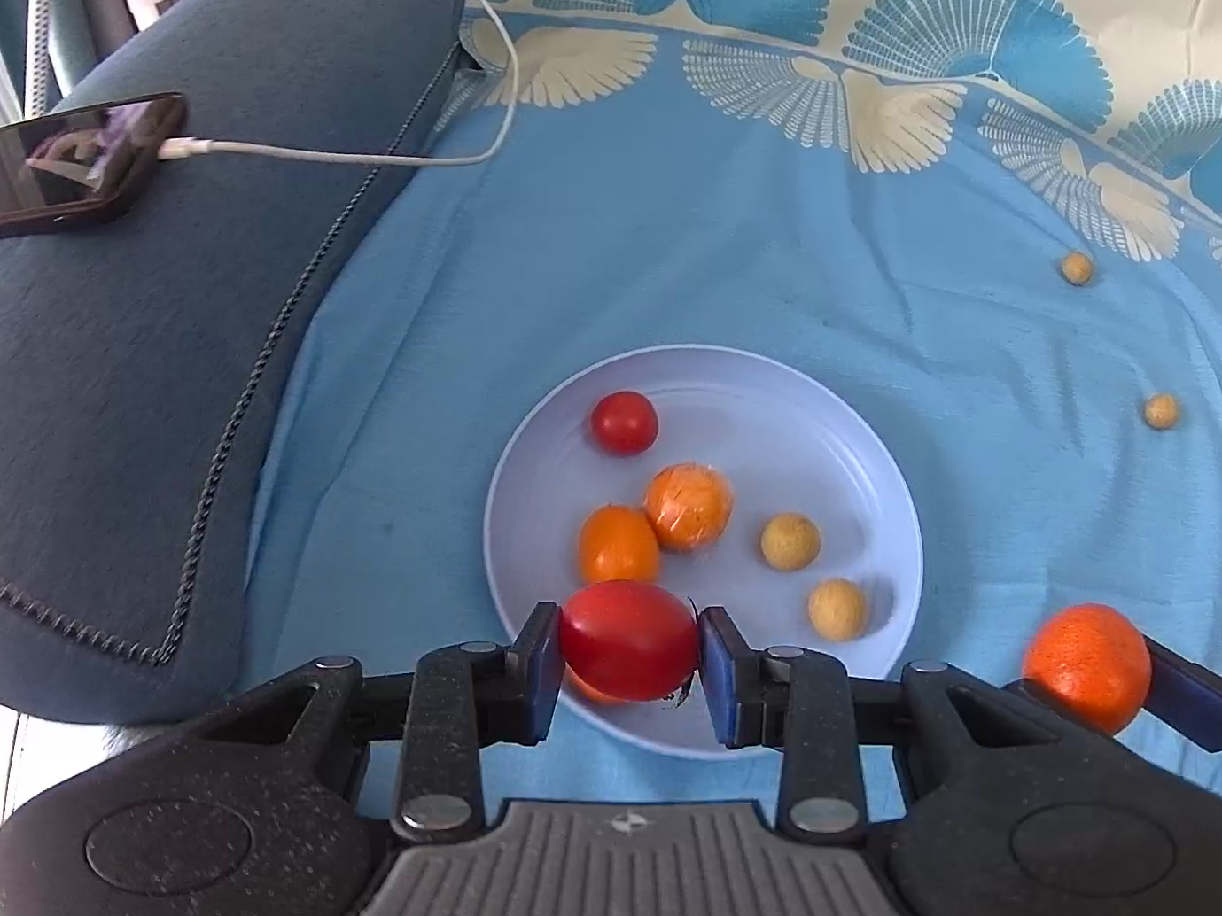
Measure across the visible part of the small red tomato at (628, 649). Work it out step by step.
Real span: about 2.5 cm
Edge pixels: (628, 581), (628, 700)
Apparent span = 700 - 581 = 119 px
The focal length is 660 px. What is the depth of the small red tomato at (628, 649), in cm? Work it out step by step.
Depth = focal length * real span / apparent span = 660 * 2.5 / 119 = 13.9 cm
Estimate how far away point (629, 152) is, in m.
0.441
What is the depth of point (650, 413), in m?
0.311
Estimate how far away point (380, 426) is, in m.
0.318
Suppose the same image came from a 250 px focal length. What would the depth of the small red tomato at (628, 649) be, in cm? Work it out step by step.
Depth = focal length * real span / apparent span = 250 * 2.5 / 119 = 5.3 cm
